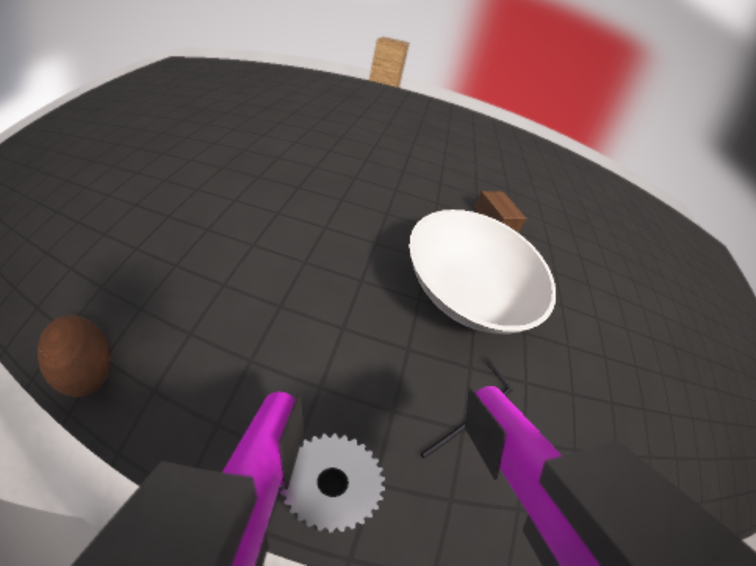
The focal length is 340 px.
Horizontally, the ball is offset from the gripper to the left.
The gap between the jaw tips and the bowl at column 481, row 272 is about 141 millimetres.
The alignment correction needed for the hex key in the gripper's frame is 40 millimetres to the right and 27 millimetres down.
The approach depth from the fingertips to the hex key is about 29 millimetres.
In its own frame, the gripper should go toward the gear by 13 millimetres to the left and 21 millimetres down.
Measured left/right from the fingertips, the block sits 108 millimetres to the right.
Along the gripper's pointing direction, the block lies ahead of the fingertips by 150 millimetres.
